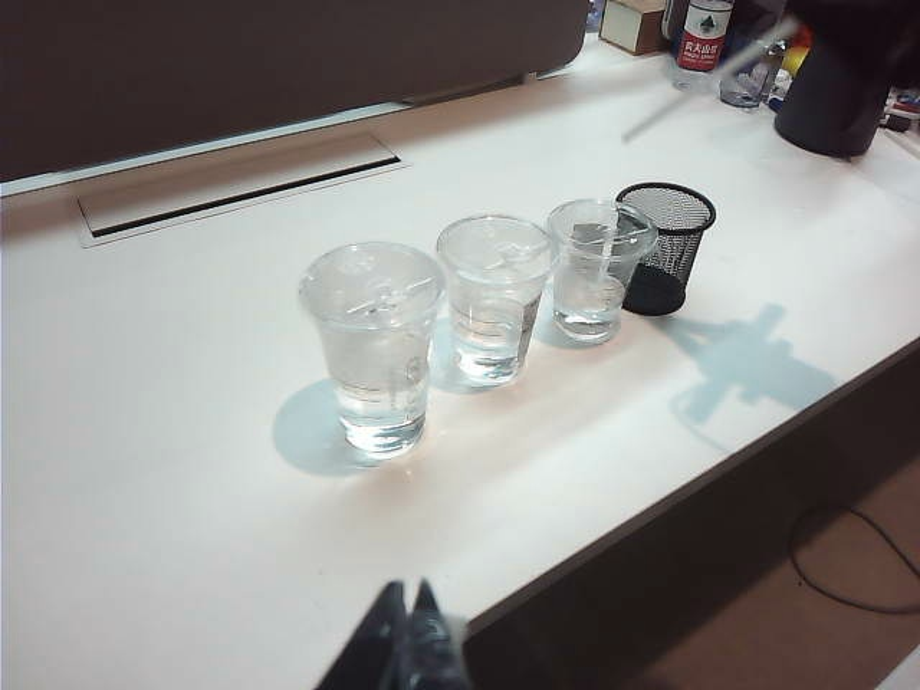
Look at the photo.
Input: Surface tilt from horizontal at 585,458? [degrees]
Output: 0 deg
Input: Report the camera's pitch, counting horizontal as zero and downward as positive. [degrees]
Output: 42 deg
